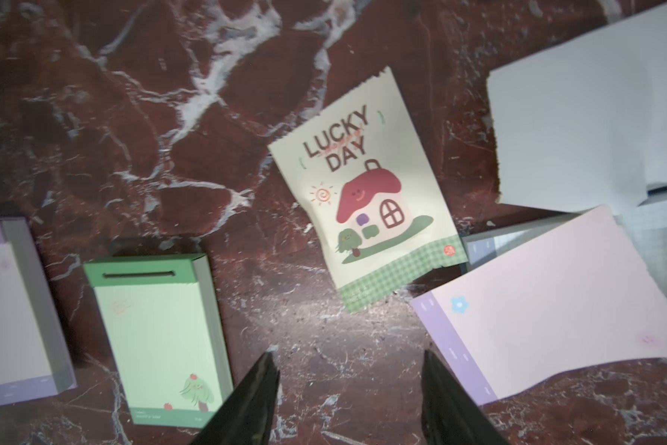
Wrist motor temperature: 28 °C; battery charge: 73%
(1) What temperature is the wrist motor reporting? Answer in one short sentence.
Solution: The wrist motor is reporting 28 °C.
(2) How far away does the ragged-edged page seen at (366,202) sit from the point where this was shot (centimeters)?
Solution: From the lens, the ragged-edged page seen at (366,202) is about 17.6 centimeters away.
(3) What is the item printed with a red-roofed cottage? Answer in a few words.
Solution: A small paper sheet
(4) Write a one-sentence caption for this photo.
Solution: Pastel paper stationery lies scattered on a dark marbled surface beneath a robot's gripper.
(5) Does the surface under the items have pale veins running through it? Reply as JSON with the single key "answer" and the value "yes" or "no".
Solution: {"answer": "yes"}
